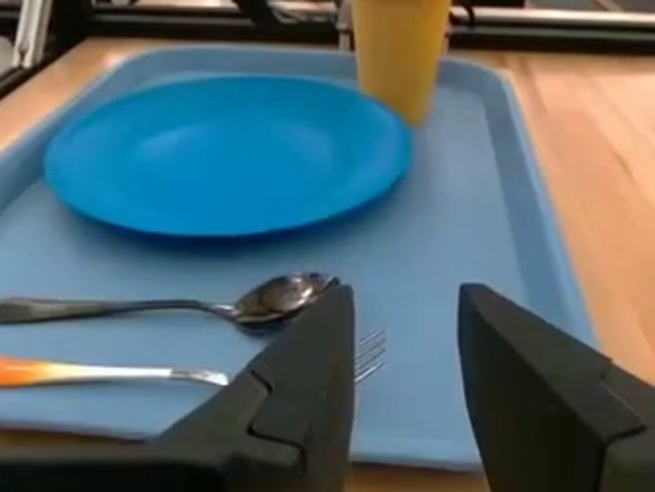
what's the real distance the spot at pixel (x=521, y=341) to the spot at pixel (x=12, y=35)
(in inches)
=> I get 29.7 in.
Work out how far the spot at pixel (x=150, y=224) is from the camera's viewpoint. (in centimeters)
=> I'd estimate 36.6 cm.
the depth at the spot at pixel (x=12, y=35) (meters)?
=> Roughly 0.693 m.
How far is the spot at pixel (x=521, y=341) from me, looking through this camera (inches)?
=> Somewhere near 3.3 in.
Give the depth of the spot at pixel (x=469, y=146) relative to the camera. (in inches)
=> Looks like 19.0 in.
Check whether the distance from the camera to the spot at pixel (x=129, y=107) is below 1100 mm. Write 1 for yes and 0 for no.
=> 1
